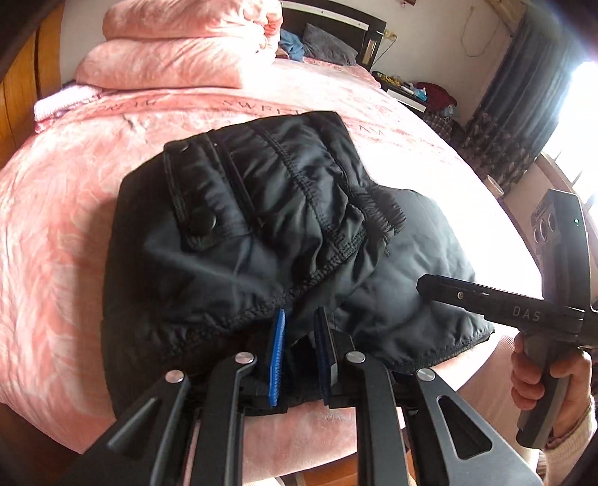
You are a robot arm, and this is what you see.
**Question:** Kindly provide the distance between point column 219, row 348 and point column 175, row 313. Report lengths in cm.
**Answer:** The straight-line distance between point column 219, row 348 and point column 175, row 313 is 3.4 centimeters.

**Question:** 30 centimeters: is point column 345, row 241 farther than that from the camera?
**Answer:** Nope.

**Question:** How much distance separates the camera from point column 396, row 334, in cm?
**Answer:** The camera depth at point column 396, row 334 is 16.0 centimeters.

**Question:** Distance from point column 374, row 323 to point column 234, row 259, in cm?
**Answer:** The straight-line distance between point column 234, row 259 and point column 374, row 323 is 11.2 centimeters.

